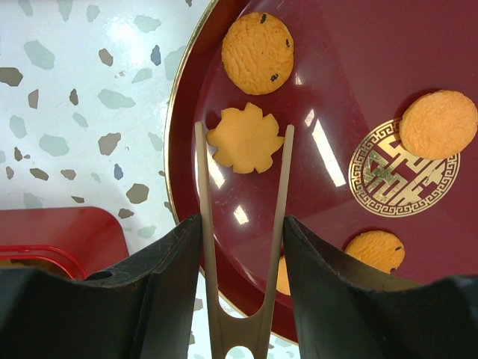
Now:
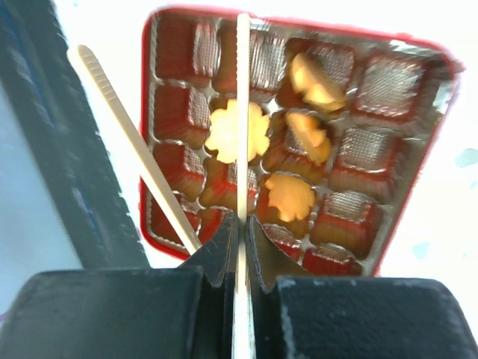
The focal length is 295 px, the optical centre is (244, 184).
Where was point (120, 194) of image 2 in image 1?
out of view
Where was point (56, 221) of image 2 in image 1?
out of view
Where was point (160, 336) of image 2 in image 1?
on the gripper
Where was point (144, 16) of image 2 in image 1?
out of view
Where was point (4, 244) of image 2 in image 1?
out of view
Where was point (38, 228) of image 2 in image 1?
out of view
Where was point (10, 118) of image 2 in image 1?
out of view
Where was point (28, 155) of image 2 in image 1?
out of view
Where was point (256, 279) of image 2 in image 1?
on the gripper
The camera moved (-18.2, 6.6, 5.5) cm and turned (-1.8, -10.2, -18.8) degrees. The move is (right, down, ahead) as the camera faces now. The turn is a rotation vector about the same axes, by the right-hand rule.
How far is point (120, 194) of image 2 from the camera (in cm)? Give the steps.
In image 1: out of view, so can't triangulate
Depth ~ 31.9 cm
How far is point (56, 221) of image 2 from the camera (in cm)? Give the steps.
In image 1: out of view, so can't triangulate
Depth ~ 36.9 cm
